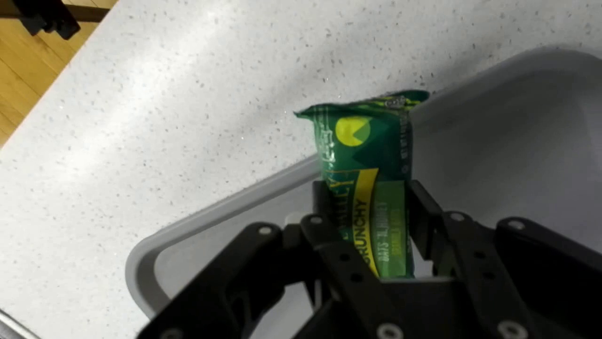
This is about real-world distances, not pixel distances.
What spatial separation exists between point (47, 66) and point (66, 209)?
1178 millimetres

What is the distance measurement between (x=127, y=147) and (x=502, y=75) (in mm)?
281

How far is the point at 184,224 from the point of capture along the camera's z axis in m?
0.284

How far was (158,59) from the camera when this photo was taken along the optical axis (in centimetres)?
25.2

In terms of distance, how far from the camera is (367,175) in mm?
154

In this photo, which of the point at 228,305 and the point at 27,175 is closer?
the point at 228,305

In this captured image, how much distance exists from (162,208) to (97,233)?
7.6 cm

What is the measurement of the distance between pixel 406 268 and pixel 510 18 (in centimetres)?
17.2

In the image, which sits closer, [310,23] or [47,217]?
[310,23]

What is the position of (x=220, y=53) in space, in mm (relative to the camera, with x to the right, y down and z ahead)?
(-60, -80, 245)

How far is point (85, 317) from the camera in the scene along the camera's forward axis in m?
0.366

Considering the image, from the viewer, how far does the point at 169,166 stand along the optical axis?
0.286m

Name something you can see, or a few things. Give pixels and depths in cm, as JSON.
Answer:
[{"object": "green bar", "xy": [364, 188], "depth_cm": 15.5}]

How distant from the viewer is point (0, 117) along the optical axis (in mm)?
1303

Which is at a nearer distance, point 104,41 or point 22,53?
point 104,41

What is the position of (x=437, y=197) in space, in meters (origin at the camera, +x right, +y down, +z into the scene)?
(0.103, 0.025, 0.266)

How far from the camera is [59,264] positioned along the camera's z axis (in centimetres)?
34.2

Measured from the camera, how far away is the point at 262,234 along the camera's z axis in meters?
0.118
